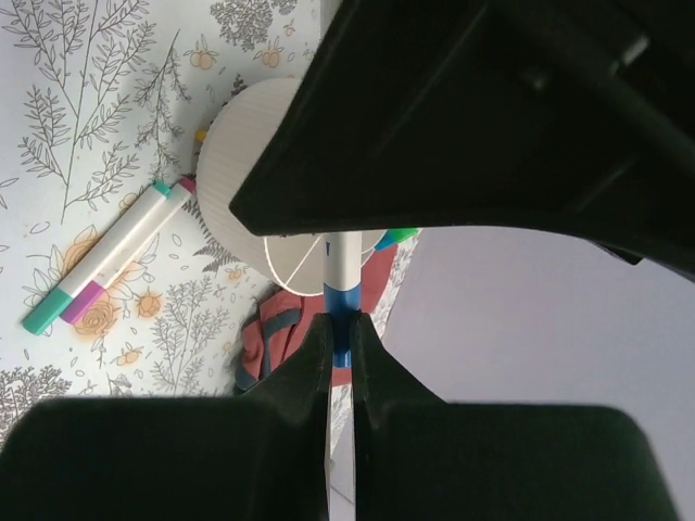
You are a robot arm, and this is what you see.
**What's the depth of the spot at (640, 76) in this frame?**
The depth is 7.0 centimetres.

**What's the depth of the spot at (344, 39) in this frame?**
The depth is 9.1 centimetres.

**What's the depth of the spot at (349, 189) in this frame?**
The depth is 10.4 centimetres.

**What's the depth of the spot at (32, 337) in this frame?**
The depth is 26.8 centimetres.

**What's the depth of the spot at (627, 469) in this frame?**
The depth is 3.1 centimetres.

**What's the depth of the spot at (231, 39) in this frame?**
The depth is 29.1 centimetres.

